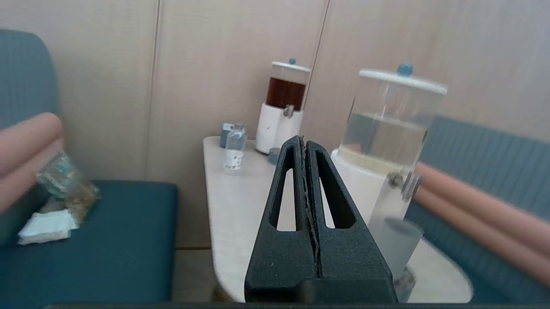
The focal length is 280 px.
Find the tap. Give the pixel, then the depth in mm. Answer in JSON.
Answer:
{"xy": [406, 185], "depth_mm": 580}

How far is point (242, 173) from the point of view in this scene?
1112 mm

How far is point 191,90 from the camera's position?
1.473 m

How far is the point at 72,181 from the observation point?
1098mm

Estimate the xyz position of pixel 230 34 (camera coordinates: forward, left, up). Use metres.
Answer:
(1.433, 0.230, 0.640)

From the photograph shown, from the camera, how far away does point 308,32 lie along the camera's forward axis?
61.06 inches

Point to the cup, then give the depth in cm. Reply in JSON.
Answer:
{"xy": [393, 247], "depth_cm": 56.3}

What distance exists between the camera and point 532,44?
4.008 ft

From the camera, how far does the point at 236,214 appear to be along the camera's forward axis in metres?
0.800

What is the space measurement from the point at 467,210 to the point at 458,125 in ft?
1.459

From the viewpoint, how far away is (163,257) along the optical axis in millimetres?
993

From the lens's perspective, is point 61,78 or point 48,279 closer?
point 48,279

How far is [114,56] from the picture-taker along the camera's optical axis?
1.308 m

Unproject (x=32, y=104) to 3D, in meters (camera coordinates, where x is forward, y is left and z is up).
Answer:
(1.061, 0.932, 0.206)

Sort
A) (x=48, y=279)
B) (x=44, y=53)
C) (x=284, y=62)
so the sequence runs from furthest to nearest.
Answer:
(x=284, y=62) → (x=44, y=53) → (x=48, y=279)

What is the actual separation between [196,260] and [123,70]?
1.099 metres

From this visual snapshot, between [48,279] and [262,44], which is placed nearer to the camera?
[48,279]

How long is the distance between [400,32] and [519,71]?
27.28 inches

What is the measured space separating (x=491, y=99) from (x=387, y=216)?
1.157 m
